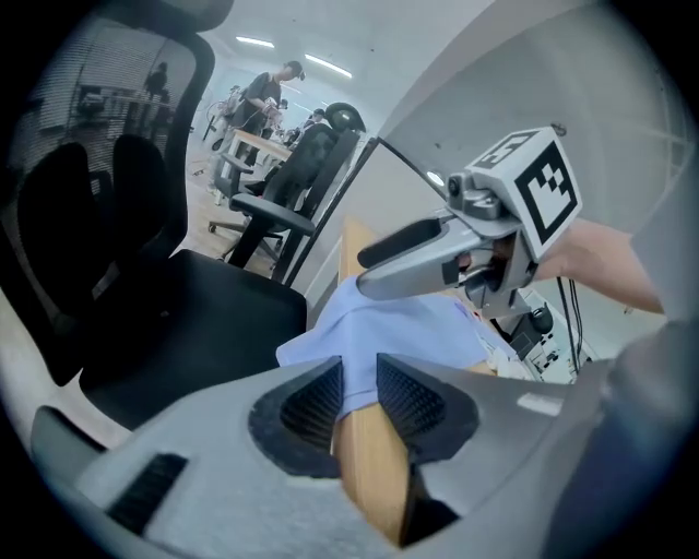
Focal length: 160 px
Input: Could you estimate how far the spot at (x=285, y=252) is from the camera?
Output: 71.9 cm
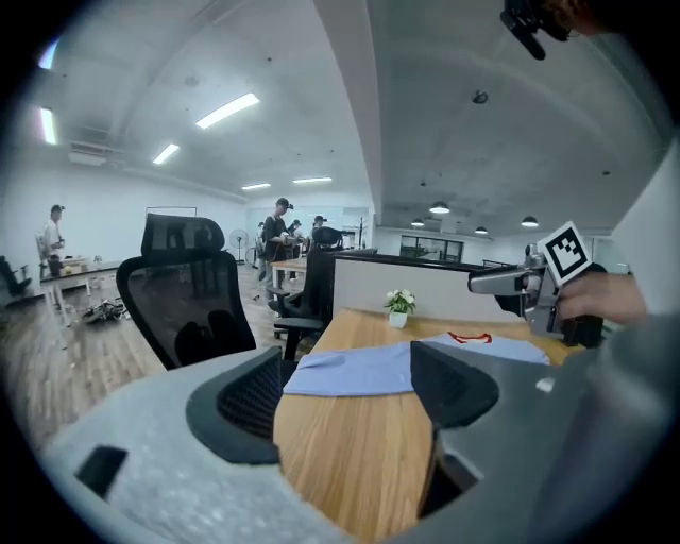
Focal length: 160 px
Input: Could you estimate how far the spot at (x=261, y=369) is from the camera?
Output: 6.4 cm
